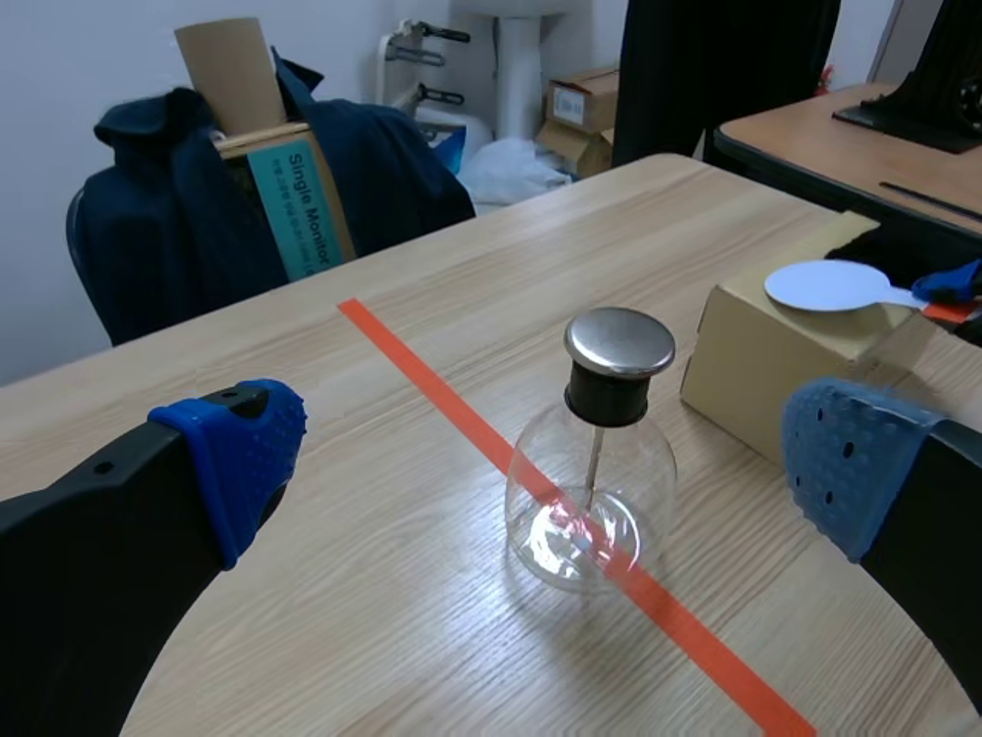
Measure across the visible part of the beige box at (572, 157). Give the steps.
Physical span ≈ 15.5 cm
Edge pixels: (570, 173), (576, 130)
Apparent span = √((576 - 570)² + (173 - 130)²) = 43 px
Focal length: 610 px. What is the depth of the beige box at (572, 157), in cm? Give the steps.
Distance = focal length · physical span / apparent span = 610 · 15.5 / 43 = 219.9 cm
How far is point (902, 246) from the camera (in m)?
0.40
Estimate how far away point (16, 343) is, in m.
1.47
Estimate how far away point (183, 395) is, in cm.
46.3
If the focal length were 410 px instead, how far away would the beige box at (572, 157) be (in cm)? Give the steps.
Distance = focal length · physical span / apparent span = 410 · 15.5 / 43 = 147.8 cm
